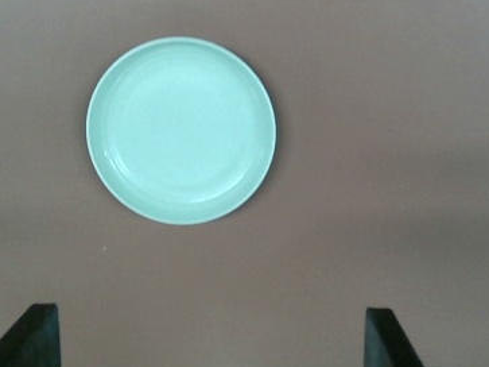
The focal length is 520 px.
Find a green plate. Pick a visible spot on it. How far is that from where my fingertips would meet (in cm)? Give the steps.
Where the fingertips would meet: at (216, 319), depth ≈ 16.4 cm
Green plate: at (181, 116), depth ≈ 56.3 cm
Forward = object depth - fingertip depth = 56.3 - 16.4 = 39.9 cm
Right of the fingertips ≈ -6.5 cm
Down from the fingertips ≈ -7.3 cm
Straight-line distance = sqrt(forward^2 + right^2 + down^2) = sqrt(39.9^2 + (-6.5)^2 + (-7.3)^2) = 41.1 cm
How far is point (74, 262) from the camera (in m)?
0.602
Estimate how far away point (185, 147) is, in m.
0.569
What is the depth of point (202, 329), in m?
0.612
